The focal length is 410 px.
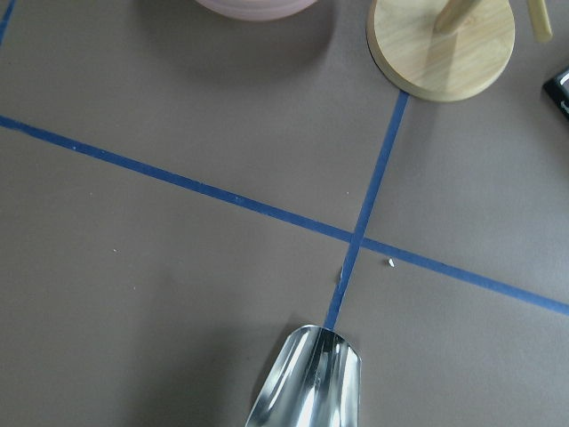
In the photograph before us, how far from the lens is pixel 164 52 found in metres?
0.408

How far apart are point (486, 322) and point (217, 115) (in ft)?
1.078

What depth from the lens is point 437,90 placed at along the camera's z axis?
40.3 cm

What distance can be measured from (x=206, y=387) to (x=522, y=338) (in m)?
0.303

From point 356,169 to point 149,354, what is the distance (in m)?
0.262

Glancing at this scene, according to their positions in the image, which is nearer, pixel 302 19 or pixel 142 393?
pixel 142 393

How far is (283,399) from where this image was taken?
0.358 meters

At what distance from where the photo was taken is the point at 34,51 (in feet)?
1.323

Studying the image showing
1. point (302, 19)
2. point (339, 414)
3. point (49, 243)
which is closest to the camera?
point (339, 414)

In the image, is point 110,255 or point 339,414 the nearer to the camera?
point 339,414

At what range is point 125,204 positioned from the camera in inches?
15.44

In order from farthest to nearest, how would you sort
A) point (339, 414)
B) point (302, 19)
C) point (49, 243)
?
point (302, 19)
point (49, 243)
point (339, 414)

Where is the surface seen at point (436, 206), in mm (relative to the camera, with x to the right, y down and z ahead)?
(147, -5, 403)

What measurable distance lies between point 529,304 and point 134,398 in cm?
38.3

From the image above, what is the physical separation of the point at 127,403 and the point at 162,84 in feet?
0.995

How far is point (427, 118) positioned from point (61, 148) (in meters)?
0.359

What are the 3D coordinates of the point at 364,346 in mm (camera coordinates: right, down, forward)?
(75, 127, 388)

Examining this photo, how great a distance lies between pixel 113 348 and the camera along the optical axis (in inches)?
14.93

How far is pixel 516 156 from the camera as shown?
411 millimetres

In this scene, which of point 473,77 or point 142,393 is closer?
point 142,393

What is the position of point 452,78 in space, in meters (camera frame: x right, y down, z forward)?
(0.165, -0.131, 0.405)

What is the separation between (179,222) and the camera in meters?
0.392

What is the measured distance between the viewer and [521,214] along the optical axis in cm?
40.5
